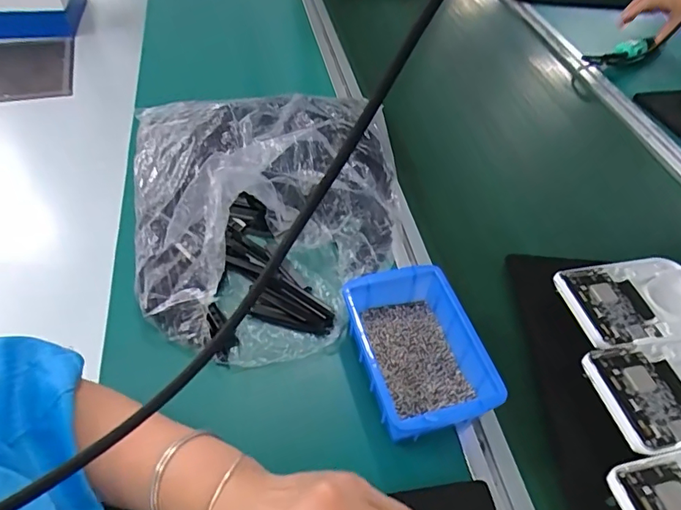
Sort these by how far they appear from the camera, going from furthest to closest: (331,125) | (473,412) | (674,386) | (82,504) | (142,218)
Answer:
(331,125)
(142,218)
(674,386)
(473,412)
(82,504)

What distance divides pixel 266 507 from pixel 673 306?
45.9 cm

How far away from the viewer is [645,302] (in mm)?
498

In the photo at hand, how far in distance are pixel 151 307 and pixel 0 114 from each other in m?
2.399

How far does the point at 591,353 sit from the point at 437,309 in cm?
14.6

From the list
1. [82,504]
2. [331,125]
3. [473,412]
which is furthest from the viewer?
[331,125]

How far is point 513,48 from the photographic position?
102.5 centimetres

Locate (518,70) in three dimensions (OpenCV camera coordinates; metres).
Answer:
(0.378, -0.392, 1.029)

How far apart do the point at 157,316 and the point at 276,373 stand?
0.121 metres

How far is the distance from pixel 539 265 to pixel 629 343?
4.43 inches

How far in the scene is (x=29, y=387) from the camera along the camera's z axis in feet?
1.018

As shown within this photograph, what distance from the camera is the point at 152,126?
611 millimetres

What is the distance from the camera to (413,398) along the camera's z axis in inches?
16.00

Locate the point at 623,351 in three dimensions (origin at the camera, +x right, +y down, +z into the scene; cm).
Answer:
(26.7, 9.2, 45.3)

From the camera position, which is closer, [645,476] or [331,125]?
[645,476]

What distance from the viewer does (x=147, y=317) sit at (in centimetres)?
44.2

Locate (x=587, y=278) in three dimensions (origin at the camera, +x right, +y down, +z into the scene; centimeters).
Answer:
(26.2, 2.5, 51.2)

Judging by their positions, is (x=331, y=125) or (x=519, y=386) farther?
(x=331, y=125)

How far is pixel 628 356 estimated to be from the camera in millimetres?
451

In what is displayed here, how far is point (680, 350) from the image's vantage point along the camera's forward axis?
0.459 meters

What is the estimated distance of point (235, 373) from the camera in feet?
1.419

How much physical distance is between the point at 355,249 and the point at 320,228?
4.3 centimetres

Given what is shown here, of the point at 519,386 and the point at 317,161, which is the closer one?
the point at 519,386
